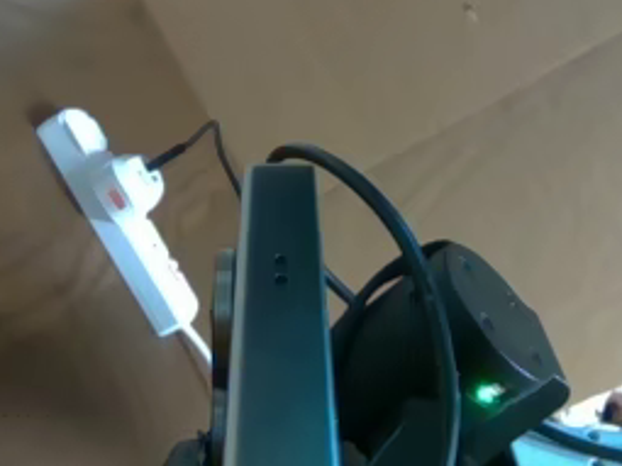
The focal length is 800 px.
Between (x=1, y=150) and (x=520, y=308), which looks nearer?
(x=520, y=308)

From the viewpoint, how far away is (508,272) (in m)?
1.015

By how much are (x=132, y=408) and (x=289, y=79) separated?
560mm

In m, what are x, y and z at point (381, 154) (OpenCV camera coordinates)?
(0.091, -0.102, 1.027)

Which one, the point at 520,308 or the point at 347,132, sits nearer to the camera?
the point at 520,308

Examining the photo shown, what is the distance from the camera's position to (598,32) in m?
0.941

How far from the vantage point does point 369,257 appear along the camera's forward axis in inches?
41.05

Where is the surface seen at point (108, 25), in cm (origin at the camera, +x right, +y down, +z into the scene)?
(-24.2, -24.7, 93.0)

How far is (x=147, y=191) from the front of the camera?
675 mm

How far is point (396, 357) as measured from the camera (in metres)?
0.261

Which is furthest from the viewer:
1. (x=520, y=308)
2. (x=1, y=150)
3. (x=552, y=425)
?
(x=1, y=150)

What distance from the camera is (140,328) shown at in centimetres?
66.8

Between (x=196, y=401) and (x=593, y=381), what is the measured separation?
21.94 inches

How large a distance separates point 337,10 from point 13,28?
43.6 cm

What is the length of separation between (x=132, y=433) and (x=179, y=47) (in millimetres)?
622

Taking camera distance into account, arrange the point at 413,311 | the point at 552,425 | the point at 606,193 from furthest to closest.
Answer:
the point at 606,193, the point at 552,425, the point at 413,311

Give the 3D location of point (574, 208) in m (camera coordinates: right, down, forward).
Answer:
(0.324, -0.031, 0.984)

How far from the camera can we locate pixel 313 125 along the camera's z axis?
1.041 m

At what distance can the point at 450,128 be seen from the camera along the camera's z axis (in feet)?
3.287

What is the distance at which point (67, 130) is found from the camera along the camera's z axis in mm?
665

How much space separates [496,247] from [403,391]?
0.781m

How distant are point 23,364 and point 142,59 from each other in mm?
556

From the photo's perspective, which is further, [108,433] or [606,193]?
[606,193]
